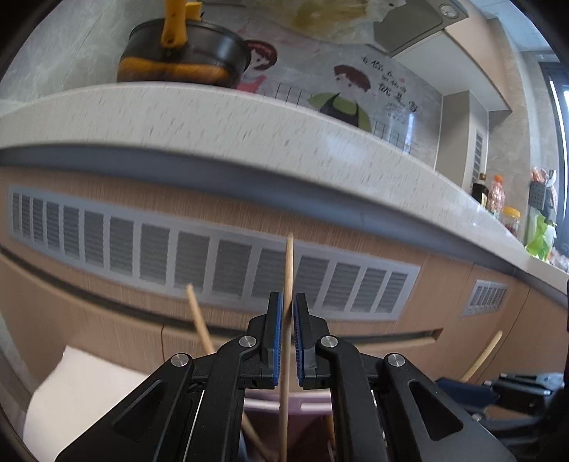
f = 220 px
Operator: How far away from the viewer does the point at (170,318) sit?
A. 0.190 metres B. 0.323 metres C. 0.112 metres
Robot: A
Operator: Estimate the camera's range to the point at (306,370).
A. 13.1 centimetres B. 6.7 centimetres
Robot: B
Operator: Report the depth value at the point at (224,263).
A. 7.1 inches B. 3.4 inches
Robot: A
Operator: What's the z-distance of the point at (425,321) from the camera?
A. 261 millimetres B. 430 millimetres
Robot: A
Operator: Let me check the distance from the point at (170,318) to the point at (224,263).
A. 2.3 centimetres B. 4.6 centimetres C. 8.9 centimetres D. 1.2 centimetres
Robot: C
